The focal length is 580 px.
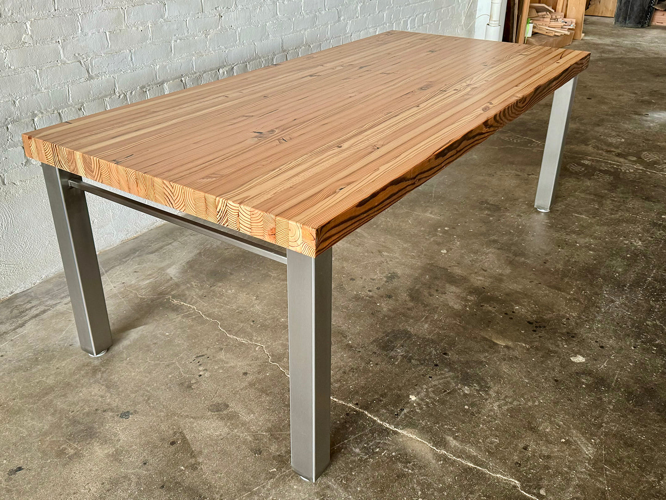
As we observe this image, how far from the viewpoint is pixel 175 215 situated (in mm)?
1421

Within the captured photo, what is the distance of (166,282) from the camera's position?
6.97 ft

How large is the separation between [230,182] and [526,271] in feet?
4.62

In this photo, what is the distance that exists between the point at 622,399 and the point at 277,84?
140 centimetres

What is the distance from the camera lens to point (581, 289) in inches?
81.9

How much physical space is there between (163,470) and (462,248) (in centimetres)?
145

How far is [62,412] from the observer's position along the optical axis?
5.08 ft

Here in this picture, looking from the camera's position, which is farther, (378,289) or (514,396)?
(378,289)

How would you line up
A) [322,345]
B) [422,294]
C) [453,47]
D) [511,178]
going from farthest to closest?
[511,178] → [453,47] → [422,294] → [322,345]

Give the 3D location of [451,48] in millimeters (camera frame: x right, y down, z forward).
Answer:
(501, -850, 2432)

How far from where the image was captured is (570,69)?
2145mm

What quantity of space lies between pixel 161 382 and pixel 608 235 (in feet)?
6.19

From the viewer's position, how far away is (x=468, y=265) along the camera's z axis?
2.22m

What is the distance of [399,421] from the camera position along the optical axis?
1524mm

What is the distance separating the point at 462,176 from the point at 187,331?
68.9 inches

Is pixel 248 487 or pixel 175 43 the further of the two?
pixel 175 43

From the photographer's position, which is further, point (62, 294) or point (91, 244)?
point (62, 294)

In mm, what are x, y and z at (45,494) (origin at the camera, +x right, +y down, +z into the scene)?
(-657, 558, 1317)

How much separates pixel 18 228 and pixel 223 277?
0.71 metres

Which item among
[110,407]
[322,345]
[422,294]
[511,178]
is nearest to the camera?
[322,345]

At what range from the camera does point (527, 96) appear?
69.3 inches

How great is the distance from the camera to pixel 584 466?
1.38 metres

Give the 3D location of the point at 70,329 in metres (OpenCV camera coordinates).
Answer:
(-0.85, 0.26, 1.88)
